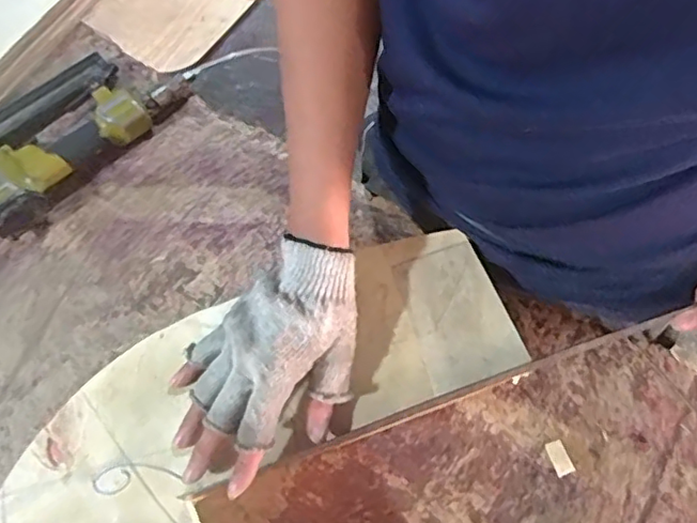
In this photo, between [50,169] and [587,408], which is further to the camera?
[50,169]

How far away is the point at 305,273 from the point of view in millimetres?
468

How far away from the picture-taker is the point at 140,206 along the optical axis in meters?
0.690

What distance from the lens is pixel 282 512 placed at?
22.50 inches

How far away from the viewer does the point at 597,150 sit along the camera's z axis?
0.345m

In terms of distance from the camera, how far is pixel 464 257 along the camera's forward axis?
0.512 m

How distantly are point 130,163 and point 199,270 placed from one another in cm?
16.0

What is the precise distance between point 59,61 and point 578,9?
28.03 inches

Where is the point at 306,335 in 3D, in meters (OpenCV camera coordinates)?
(-0.029, 0.052, 0.452)

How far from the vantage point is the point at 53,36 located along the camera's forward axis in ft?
2.480

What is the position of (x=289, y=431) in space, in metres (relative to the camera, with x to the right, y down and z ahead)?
(-0.044, 0.130, 0.483)

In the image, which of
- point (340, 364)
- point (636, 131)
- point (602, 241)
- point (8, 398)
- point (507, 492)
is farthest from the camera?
point (8, 398)

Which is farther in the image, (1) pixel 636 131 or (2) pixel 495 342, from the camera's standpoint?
(2) pixel 495 342

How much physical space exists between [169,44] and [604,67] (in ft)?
5.019

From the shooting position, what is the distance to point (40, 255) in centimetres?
68.7

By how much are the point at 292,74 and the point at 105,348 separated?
0.369m

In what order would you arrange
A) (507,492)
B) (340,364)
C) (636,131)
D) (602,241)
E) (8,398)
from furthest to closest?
(8,398) → (507,492) → (340,364) → (602,241) → (636,131)

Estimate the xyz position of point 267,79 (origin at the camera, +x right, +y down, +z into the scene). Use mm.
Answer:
(-214, -499, 1617)

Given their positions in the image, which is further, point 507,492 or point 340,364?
point 507,492

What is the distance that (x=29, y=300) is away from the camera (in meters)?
0.670

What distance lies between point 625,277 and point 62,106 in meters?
0.649

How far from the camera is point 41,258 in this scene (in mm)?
686

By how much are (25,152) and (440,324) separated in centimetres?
49.0
